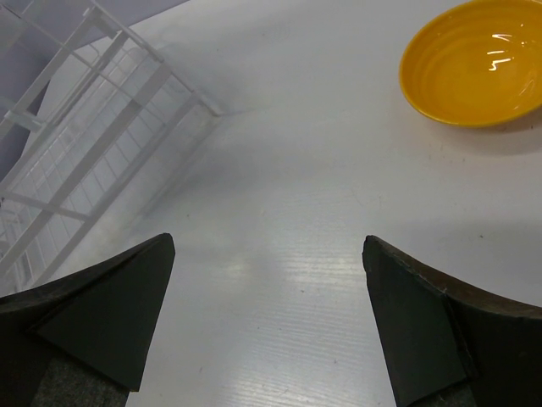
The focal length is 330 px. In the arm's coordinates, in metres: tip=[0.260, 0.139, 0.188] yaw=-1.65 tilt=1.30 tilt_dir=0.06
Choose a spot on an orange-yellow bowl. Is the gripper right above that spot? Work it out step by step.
Orange-yellow bowl: pixel (471, 68)
Going straight down, the gripper lands at: (368, 291)
Offset right in the image: about 0.121 m
Offset up in the image: about 0.193 m
Image right, in the arm's axes = (cos(yaw), sin(yaw)) = (cos(-1.65), sin(-1.65)) = (-0.079, -0.997)
Image up, in the arm's axes = (-sin(yaw), cos(yaw)) = (0.997, -0.079)
Move = offset right * image right + offset up * image up = 0.121 * (-0.079, -0.997) + 0.193 * (0.997, -0.079) = (0.183, -0.136) m
Target = tip + move = (0.260, 0.139) + (0.183, -0.136) = (0.443, 0.003) m
Length of the move = sqrt(0.183^2 + (-0.136)^2) = 0.228 m
Lined up (within 0.02 m)? 0.228 >= 0.02, so no
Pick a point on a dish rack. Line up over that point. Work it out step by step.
Dish rack: pixel (85, 161)
Going straight down, the gripper lands at: (368, 291)
Offset right in the image: about -0.282 m
Offset up in the image: about 0.148 m
Image right, in the arm's axes = (cos(yaw), sin(yaw)) = (cos(-1.65), sin(-1.65)) = (-0.079, -0.997)
Image up, in the arm's axes = (-sin(yaw), cos(yaw)) = (0.997, -0.079)
Move = offset right * image right + offset up * image up = -0.282 * (-0.079, -0.997) + 0.148 * (0.997, -0.079) = (0.170, 0.269) m
Target = tip + move = (0.260, 0.139) + (0.170, 0.269) = (0.430, 0.408) m
Length of the move = sqrt(0.170^2 + 0.269^2) = 0.318 m
Lined up before the move (within 0.02 m)? 0.318 >= 0.02, so no
